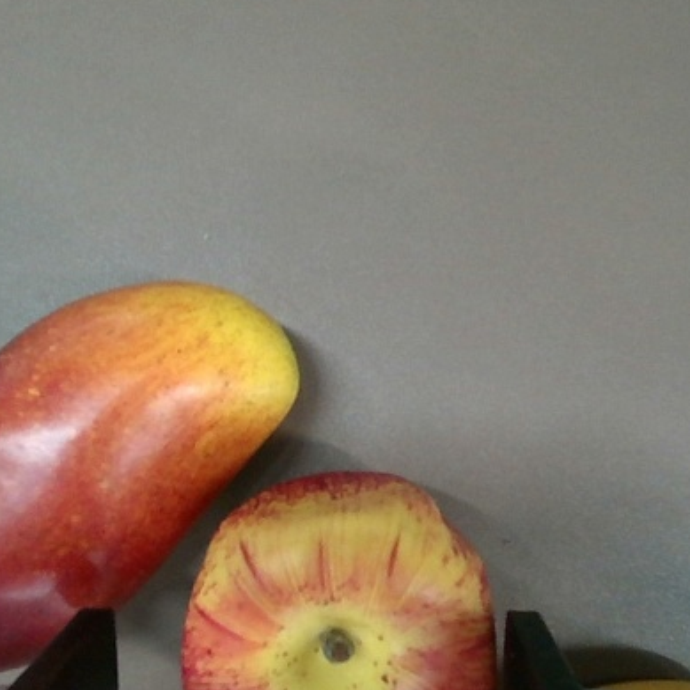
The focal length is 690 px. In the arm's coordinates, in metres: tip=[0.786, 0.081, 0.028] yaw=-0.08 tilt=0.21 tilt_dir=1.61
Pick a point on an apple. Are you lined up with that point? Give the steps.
Apple: at (336, 642)
Going straight down, the gripper lands at: (310, 652)
Gap right in the image: about 0.008 m
Gap up in the image: about 0.010 m
Image right, in the arm's axes = (cos(yaw), sin(yaw)) = (cos(-0.08), sin(-0.08)) = (0.997, -0.080)
Image up, in the arm's axes = (-sin(yaw), cos(yaw)) = (0.080, 0.997)
Move = gap right * image right + gap up * image up = 0.008 * (0.997, -0.080) + 0.010 * (0.080, 0.997) = (0.009, 0.009) m
Target = tip + move = (0.786, 0.081) + (0.009, 0.009) = (0.795, 0.090) m
Distance to move = sqrt(0.009^2 + 0.009^2) = 0.013 m
Lined up (within 0.02 m)? 0.013 < 0.02, so yes
